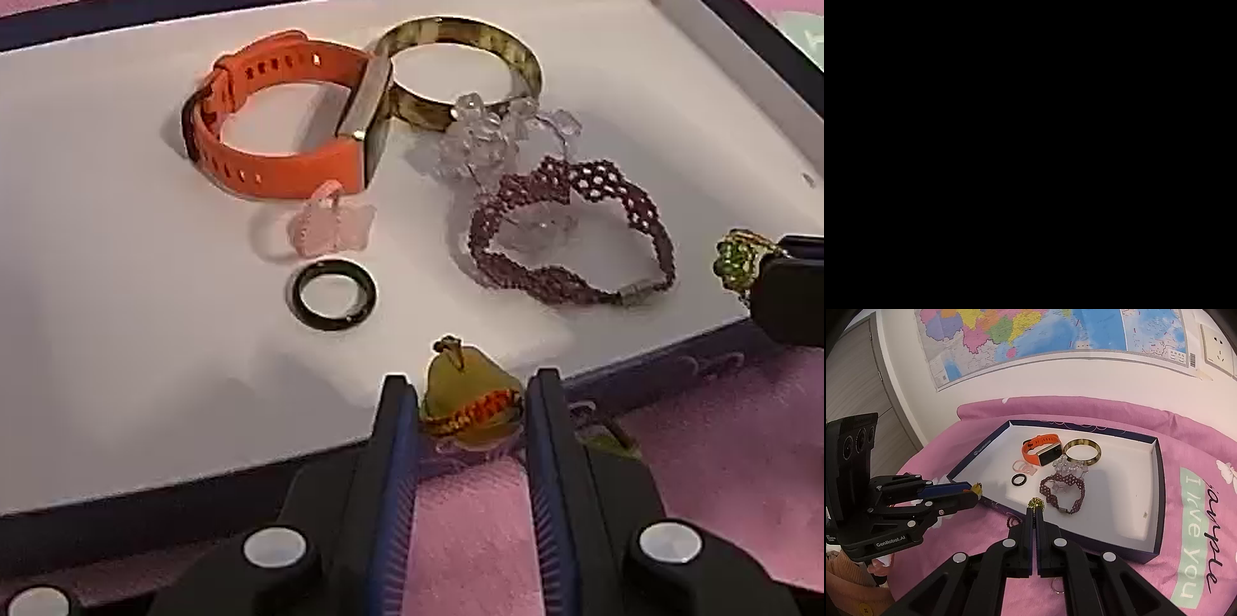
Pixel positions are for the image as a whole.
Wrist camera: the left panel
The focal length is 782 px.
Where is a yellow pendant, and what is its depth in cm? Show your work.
Pixel: (467, 391)
Opposite edges: (465, 451), (480, 352)
Span in the image = √((480 - 465)² + (451 - 352)²) = 100 px
Real span ≈ 1.7 cm
Distance = focal length × real span / span in the image = 782 × 1.7 / 100 = 13.3 cm
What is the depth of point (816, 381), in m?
0.202
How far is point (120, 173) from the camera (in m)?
0.221
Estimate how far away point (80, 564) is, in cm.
13.8
